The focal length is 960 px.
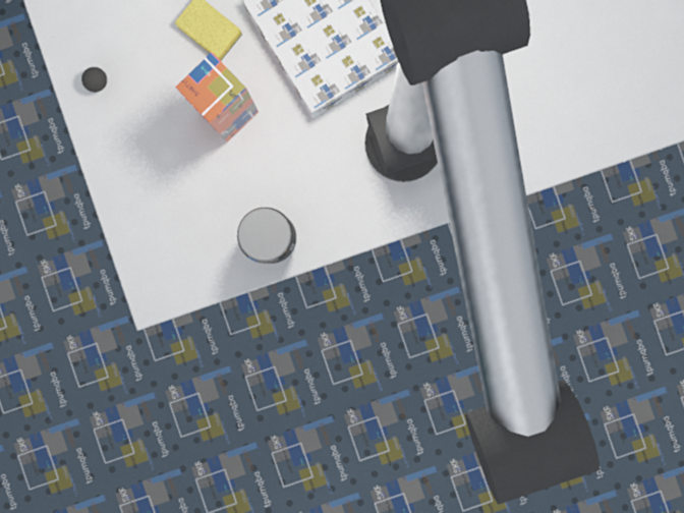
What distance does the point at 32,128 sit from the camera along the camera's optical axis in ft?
7.920

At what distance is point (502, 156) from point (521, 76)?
0.737m

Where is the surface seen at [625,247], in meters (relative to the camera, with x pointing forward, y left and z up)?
(2.415, -0.709, 0.022)

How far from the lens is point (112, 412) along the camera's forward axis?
94.75 inches

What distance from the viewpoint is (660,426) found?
2.410 meters

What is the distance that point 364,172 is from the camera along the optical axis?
4.948 ft

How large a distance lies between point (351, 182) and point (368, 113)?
0.167 m

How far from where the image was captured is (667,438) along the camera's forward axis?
241.0 centimetres

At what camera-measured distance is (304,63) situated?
4.754 feet

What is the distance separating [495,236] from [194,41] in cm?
82.6

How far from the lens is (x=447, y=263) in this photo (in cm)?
241.3

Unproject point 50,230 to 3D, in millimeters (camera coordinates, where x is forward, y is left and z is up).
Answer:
(2411, 736, 66)

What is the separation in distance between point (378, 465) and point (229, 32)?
129.9 centimetres

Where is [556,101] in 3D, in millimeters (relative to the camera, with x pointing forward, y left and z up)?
(1510, -336, 243)

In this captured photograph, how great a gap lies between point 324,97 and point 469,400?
1.185m

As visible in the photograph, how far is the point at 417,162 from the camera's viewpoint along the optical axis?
4.533 ft

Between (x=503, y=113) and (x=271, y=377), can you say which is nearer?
(x=503, y=113)

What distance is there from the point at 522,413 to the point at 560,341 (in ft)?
5.135

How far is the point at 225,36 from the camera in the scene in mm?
1480

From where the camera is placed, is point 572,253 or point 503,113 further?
point 572,253
